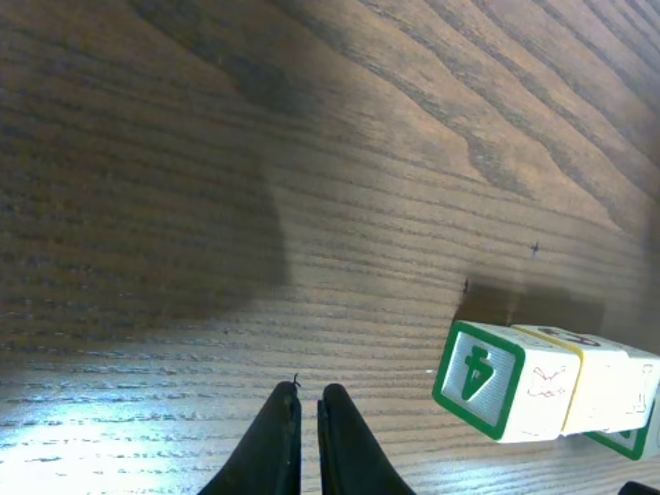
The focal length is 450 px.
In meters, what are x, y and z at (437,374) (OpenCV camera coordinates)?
(0.037, 0.044, 0.157)

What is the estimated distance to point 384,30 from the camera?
12.2 cm

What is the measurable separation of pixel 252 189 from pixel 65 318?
0.167 ft

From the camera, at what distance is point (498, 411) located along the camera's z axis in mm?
135

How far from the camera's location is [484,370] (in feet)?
0.46

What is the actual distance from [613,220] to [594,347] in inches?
2.83

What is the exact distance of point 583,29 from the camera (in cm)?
16.8

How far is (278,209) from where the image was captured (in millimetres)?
115

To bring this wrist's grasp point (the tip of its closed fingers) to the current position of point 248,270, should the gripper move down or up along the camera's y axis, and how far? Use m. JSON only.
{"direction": "up", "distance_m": 0.028}

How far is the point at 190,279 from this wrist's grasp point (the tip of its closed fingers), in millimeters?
40

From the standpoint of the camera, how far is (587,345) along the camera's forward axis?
0.16m

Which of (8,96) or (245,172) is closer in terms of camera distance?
(8,96)

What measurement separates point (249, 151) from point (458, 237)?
0.258 ft

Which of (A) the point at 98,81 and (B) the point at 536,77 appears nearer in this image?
(A) the point at 98,81

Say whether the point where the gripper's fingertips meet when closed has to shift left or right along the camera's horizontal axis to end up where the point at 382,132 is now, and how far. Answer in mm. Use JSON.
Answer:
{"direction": "right", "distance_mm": 20}

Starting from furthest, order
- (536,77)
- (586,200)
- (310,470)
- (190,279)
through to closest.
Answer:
1. (586,200)
2. (536,77)
3. (310,470)
4. (190,279)

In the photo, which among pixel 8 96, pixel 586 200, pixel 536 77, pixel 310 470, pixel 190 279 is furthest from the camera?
pixel 586 200

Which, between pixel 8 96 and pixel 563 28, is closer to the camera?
pixel 8 96

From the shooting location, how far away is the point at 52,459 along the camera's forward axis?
0.10m

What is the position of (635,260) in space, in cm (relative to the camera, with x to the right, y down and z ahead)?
(14.6, 0.6, 21.8)

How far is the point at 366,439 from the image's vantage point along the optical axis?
69 mm

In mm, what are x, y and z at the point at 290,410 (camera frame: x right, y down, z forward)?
(-7, 29, 80)

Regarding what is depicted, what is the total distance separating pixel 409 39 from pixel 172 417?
0.394 ft

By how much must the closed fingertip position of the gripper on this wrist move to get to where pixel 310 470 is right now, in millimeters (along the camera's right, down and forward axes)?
(-1, 34, 40)

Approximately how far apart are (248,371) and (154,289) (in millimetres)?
34

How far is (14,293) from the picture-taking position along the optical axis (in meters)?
0.09
